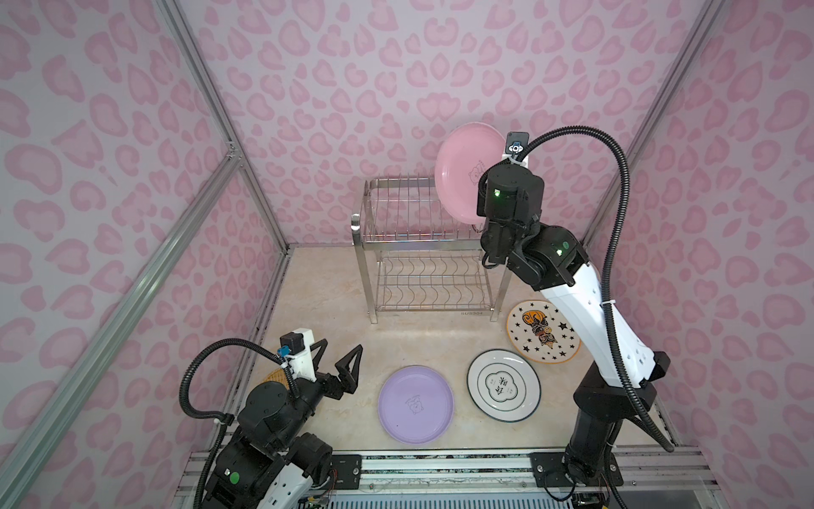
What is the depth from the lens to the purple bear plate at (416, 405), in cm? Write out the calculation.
Real size ≈ 20.6 cm
Opposite edges: (377, 405), (455, 405)
Size in pixels = 455 − 377 = 78 px
Focal length ≈ 320 px
Distance from the camera = focal length × real size ÷ size in pixels = 320 × 20.6 ÷ 78 = 84.5 cm
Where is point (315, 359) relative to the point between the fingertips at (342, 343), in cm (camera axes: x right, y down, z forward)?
-5.7, 3.4, 0.2
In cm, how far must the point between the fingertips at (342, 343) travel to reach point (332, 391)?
10.8
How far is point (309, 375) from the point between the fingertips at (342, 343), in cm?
11.1
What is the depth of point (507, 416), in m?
0.813
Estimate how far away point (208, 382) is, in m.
0.846
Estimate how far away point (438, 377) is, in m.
0.874
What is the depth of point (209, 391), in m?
0.850
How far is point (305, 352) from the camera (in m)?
0.546
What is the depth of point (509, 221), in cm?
42.7
